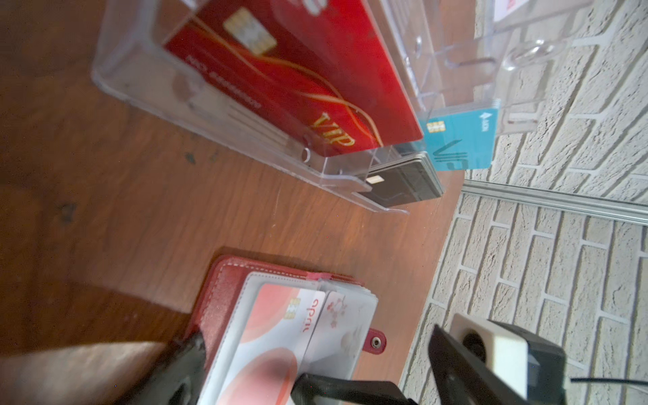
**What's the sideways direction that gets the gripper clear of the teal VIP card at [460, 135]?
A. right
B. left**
B

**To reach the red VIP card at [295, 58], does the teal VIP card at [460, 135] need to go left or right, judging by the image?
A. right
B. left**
B

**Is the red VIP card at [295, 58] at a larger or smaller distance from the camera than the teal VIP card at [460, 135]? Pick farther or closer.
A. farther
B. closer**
B

